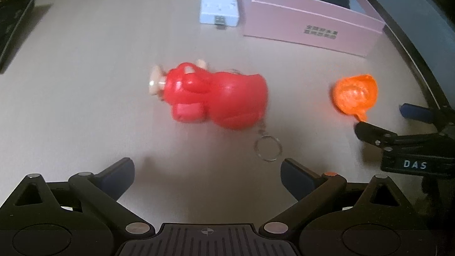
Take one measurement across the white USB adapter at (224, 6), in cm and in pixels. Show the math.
Physical size ≈ 4.7 cm
Endpoints: (200, 4), (238, 8)
Size in pixels = sqrt((238 - 200)^2 + (8 - 4)^2) = 38 px
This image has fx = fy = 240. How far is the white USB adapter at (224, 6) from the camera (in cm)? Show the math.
Depth = focal length * physical size / size in pixels = 240 * 4.7 / 38 = 29.7 cm
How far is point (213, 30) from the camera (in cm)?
27.2
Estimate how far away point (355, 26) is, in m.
0.241
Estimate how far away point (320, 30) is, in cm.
25.5
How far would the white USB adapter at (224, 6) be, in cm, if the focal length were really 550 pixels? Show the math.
Depth = focal length * physical size / size in pixels = 550 * 4.7 / 38 = 68.0 cm
